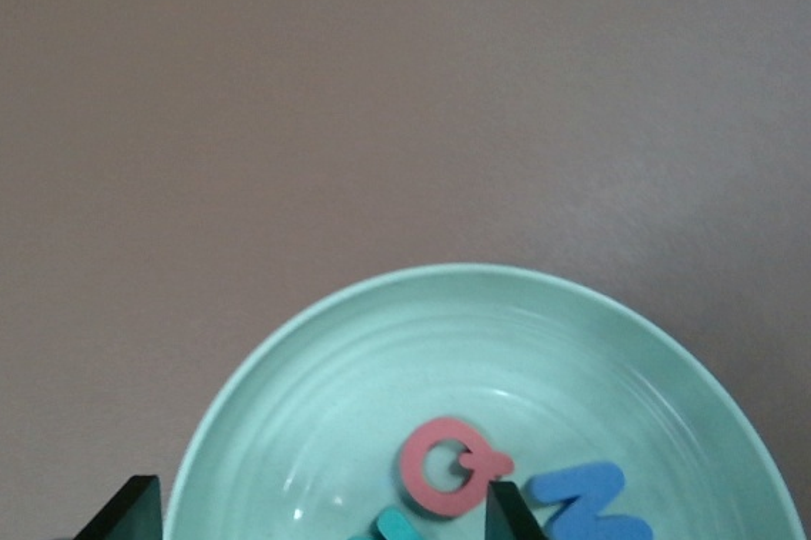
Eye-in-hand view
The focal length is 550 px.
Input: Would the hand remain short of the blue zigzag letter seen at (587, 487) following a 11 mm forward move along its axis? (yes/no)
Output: yes
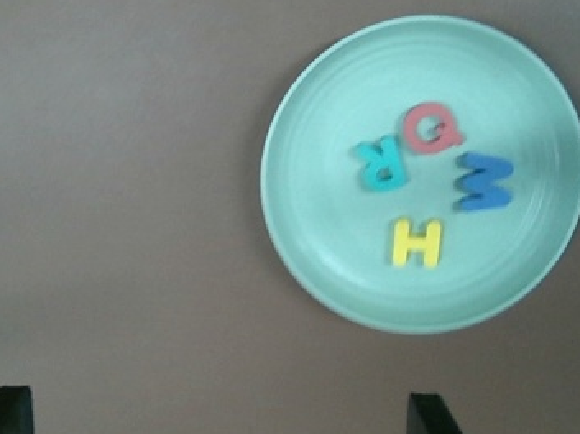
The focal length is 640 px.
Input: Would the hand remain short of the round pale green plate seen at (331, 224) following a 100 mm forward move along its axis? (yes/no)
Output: yes
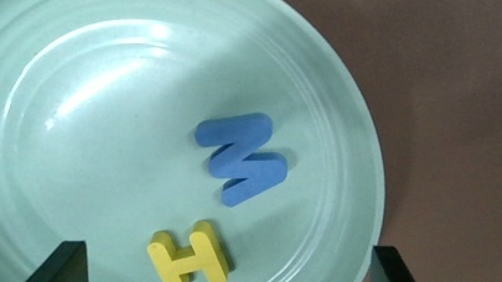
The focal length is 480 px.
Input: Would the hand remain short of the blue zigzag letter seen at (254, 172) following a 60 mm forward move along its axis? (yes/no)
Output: no
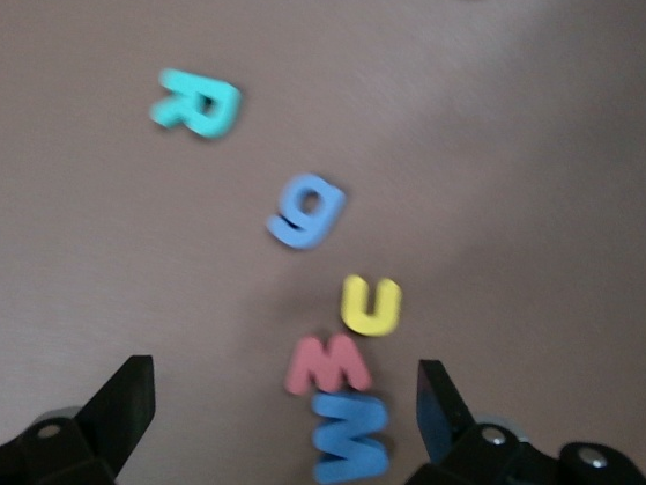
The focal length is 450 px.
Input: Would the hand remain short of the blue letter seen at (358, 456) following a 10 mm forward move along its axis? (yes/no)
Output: yes
